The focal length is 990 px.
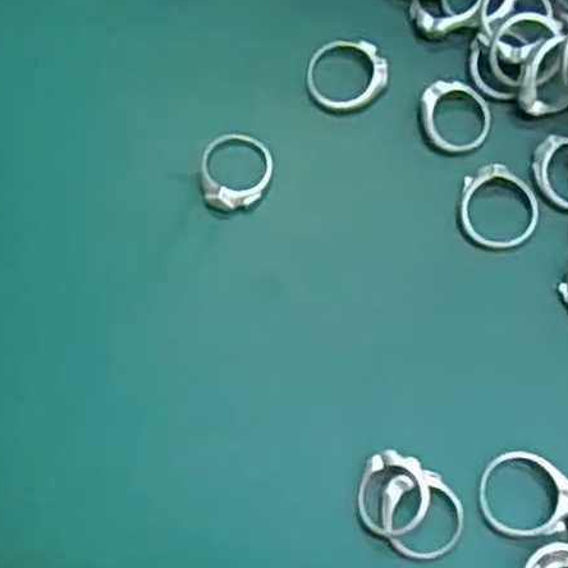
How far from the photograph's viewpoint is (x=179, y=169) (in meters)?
0.271

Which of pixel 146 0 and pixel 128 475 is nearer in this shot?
pixel 128 475

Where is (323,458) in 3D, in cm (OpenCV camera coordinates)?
(1.0, 4.5, 25.4)

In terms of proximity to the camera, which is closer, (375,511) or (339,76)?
(375,511)

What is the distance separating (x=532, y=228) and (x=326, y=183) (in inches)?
2.23

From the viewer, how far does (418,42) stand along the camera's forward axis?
0.286m

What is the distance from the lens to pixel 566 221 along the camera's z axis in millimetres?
269

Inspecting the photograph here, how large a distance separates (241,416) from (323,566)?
0.141ft

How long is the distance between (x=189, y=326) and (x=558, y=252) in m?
0.100

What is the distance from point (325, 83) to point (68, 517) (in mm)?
136

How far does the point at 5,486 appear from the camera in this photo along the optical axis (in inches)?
9.76

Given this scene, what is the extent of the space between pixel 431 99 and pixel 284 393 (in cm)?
9.1

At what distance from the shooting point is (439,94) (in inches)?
10.82

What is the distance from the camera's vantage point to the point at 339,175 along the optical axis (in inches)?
10.72

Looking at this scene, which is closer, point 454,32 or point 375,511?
point 375,511

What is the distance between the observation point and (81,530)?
0.806ft

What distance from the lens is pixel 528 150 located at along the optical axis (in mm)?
275

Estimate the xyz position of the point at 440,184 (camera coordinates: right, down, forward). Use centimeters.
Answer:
(4.3, -2.7, 27.3)

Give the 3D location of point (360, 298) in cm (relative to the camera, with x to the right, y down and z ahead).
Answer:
(2.0, 0.4, 26.3)

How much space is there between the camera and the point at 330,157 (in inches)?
10.80
